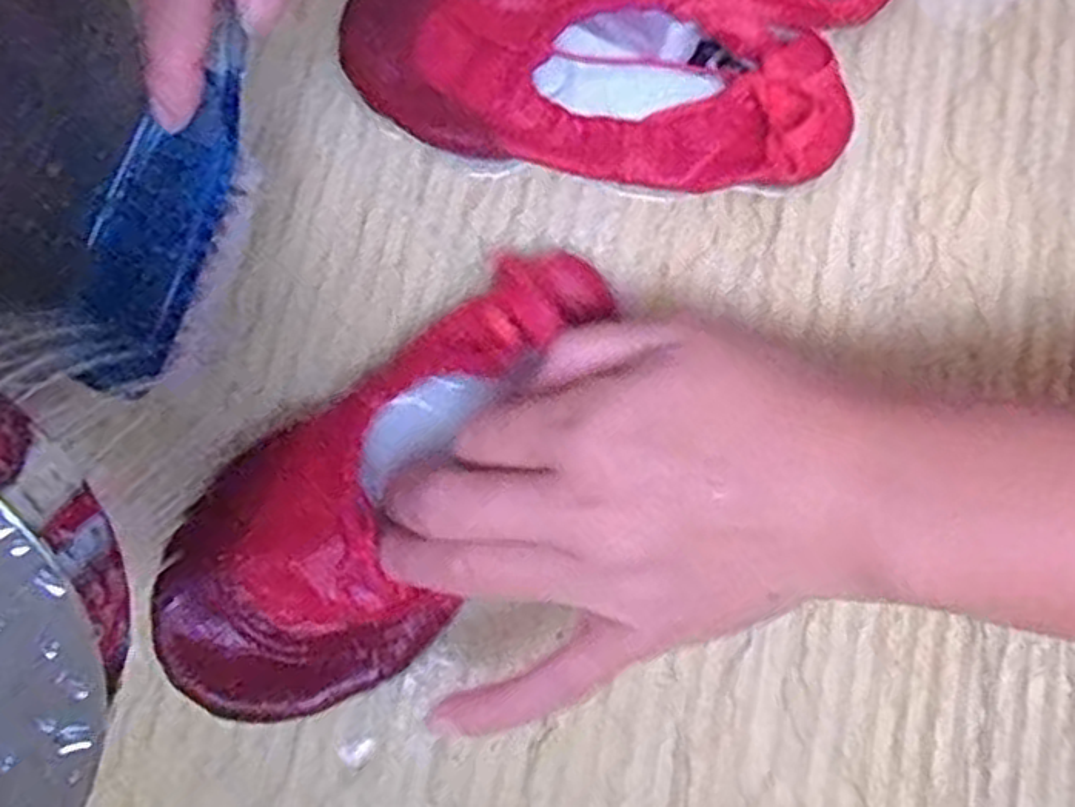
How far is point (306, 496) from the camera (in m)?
0.278
